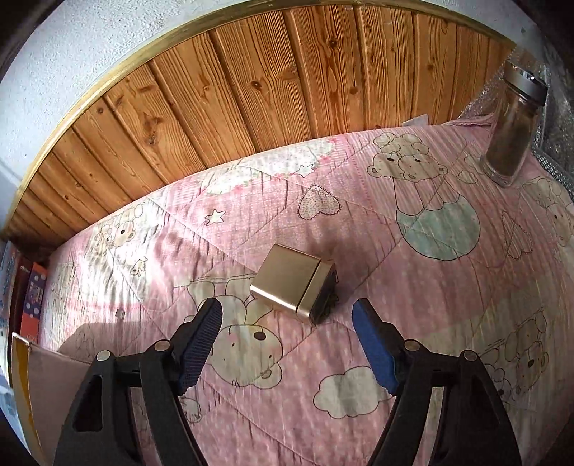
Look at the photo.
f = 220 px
est. distance the wooden panel wall located at column 233, row 93 to pixel column 456, row 243	32.9 cm.
the pink cartoon quilt located at column 359, row 222 camera depth	22.1 cm.
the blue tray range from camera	No blue tray in this image.
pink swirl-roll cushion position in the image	Can't see any pink swirl-roll cushion.
